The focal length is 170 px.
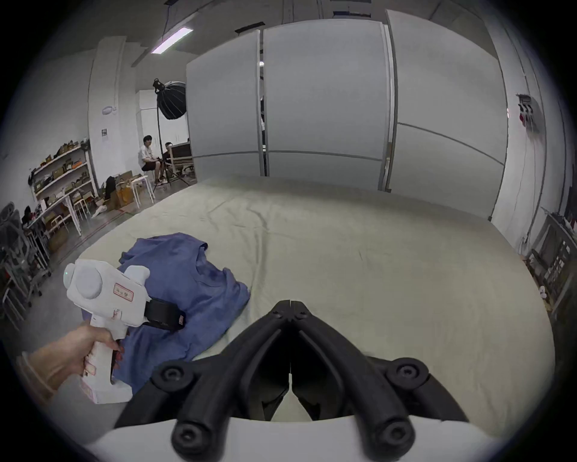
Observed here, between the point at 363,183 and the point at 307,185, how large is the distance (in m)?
0.617

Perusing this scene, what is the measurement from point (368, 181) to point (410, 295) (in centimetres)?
112.6

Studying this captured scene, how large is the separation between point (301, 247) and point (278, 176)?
1.166 metres

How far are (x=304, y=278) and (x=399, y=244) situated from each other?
12.09 inches

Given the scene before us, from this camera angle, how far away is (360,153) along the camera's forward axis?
1.132m

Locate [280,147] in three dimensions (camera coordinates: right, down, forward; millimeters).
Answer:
(-65, -710, 1335)

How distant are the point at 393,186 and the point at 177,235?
139.1 cm

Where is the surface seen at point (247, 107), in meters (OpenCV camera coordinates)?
(-0.355, -1.075, 1.214)

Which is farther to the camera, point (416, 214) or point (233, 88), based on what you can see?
point (233, 88)

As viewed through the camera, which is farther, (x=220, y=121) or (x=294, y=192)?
(x=220, y=121)

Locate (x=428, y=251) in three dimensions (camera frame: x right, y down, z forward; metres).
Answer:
(0.420, 0.060, 0.397)

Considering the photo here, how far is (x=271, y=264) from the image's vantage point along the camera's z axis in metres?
0.393

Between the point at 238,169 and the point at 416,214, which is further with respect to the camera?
the point at 238,169

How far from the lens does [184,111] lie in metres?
2.384

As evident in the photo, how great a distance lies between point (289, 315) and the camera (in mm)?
89

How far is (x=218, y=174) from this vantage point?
169.4 centimetres

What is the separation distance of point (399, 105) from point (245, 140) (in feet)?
4.296

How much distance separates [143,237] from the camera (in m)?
0.498

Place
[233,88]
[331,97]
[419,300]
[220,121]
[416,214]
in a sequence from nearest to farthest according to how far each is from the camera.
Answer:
1. [419,300]
2. [416,214]
3. [331,97]
4. [233,88]
5. [220,121]

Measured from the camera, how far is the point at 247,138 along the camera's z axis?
1.369m

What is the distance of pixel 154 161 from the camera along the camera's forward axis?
2927 mm

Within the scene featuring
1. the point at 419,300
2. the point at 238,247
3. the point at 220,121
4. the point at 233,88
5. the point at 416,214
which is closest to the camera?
the point at 419,300

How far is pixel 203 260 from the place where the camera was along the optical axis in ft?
1.320
